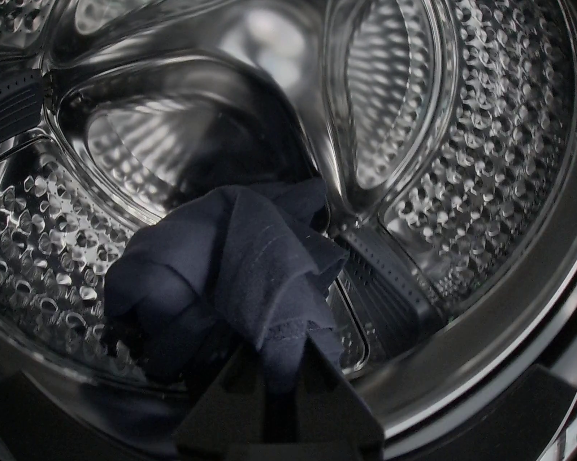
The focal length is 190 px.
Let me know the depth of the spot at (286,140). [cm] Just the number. 17.5
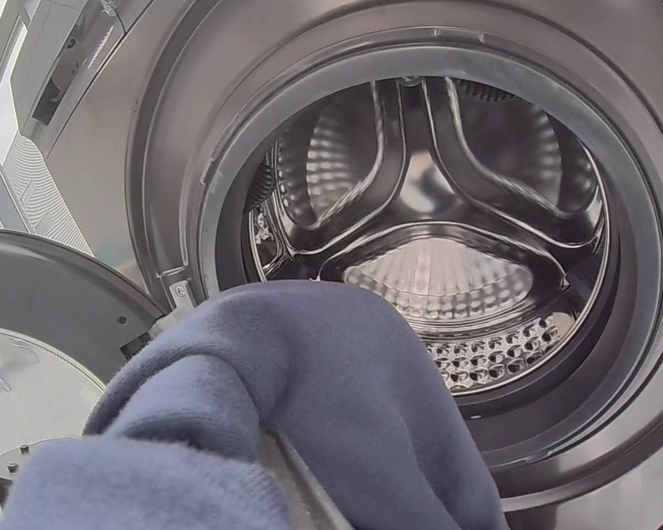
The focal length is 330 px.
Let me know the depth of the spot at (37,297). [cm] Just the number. 19.6
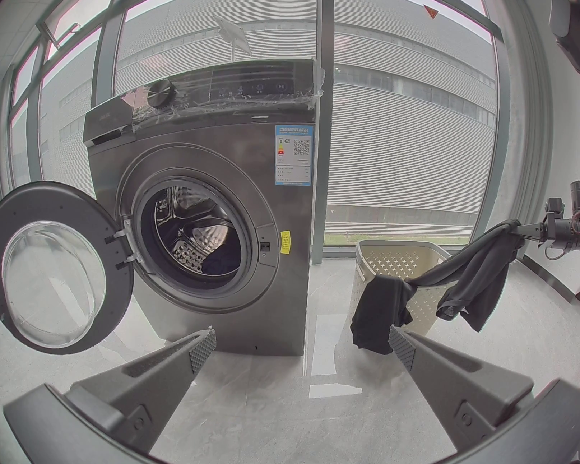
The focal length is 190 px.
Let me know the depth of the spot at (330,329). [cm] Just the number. 71.3
